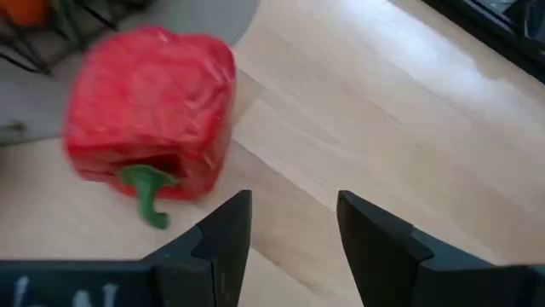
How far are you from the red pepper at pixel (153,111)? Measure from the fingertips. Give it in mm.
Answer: 65 millimeters
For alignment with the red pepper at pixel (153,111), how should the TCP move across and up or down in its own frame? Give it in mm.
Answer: left 55 millimeters, up 34 millimeters
